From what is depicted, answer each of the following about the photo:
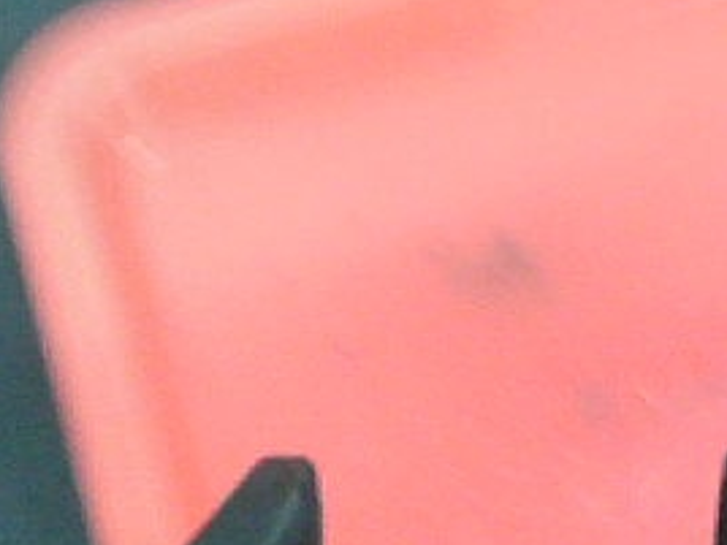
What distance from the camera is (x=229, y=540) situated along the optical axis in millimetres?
102

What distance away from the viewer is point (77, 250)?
327 millimetres

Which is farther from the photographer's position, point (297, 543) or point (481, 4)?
point (481, 4)

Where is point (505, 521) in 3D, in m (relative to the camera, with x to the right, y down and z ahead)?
(0.035, 0.060, 0.326)

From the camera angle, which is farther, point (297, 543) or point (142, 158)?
point (142, 158)

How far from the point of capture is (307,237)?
353 millimetres

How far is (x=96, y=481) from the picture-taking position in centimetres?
30.4

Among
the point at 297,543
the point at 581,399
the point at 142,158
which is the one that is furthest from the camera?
the point at 142,158

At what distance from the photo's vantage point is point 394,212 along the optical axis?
35.5 centimetres

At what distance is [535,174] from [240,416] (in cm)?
10.0

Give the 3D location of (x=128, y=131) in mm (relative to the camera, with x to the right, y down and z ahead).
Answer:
(-61, -37, 360)

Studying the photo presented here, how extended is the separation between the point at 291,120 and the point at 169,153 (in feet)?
0.108

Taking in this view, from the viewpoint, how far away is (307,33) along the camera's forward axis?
0.357 meters

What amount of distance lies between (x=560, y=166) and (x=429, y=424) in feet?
0.260

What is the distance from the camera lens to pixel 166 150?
0.361 m

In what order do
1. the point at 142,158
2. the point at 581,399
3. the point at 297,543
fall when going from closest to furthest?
the point at 297,543 → the point at 581,399 → the point at 142,158

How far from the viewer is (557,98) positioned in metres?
0.366

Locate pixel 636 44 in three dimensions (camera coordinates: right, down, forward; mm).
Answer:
(77, -65, 372)

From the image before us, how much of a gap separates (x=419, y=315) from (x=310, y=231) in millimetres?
36

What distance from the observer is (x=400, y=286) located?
348mm

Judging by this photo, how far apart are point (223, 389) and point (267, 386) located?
11mm

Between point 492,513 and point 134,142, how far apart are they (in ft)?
0.440
